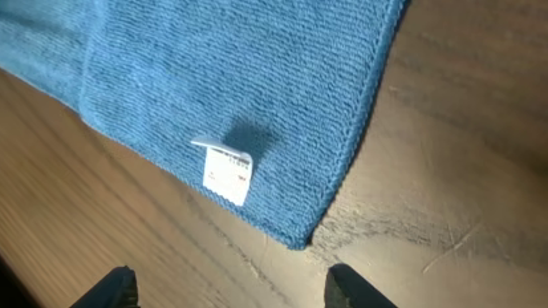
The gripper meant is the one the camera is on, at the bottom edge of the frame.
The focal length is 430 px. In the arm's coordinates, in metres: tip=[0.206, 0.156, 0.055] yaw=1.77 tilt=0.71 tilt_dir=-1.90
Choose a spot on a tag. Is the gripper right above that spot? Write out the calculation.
Tag: at (227, 169)
Going straight down, the gripper lands at: (346, 226)
Error right in the picture ≈ -0.049 m
Error up in the picture ≈ 0.016 m
Picture right, in the arm's axes = (cos(yaw), sin(yaw)) = (cos(1.77), sin(1.77)) = (-0.198, 0.980)
Picture up, in the arm's axes = (-sin(yaw), cos(yaw)) = (-0.980, -0.198)
Move = error right * picture right + error up * picture up = -0.049 * (-0.198, 0.980) + 0.016 * (-0.980, -0.198) = (-0.006, -0.051) m
Goal = tip + move = (0.206, 0.156) + (-0.006, -0.051) = (0.200, 0.105) m
Distance to move = sqrt((-0.006)^2 + (-0.051)^2) = 0.051 m
Lined up (within 0.02 m)? 0.051 >= 0.02, so no
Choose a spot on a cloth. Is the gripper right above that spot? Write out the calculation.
Cloth: at (195, 17)
Going straight down, the gripper lands at: (346, 226)
Error right in the picture ≈ -0.066 m
Error up in the picture ≈ 0.079 m
Picture right, in the arm's axes = (cos(yaw), sin(yaw)) = (cos(1.77), sin(1.77)) = (-0.198, 0.980)
Picture up, in the arm's axes = (-sin(yaw), cos(yaw)) = (-0.980, -0.198)
Move = error right * picture right + error up * picture up = -0.066 * (-0.198, 0.980) + 0.079 * (-0.980, -0.198) = (-0.064, -0.080) m
Goal = tip + move = (0.206, 0.156) + (-0.064, -0.080) = (0.142, 0.076) m
Distance to move = sqrt((-0.064)^2 + (-0.080)^2) = 0.102 m
Lined up (within 0.02 m)? 0.102 >= 0.02, so no
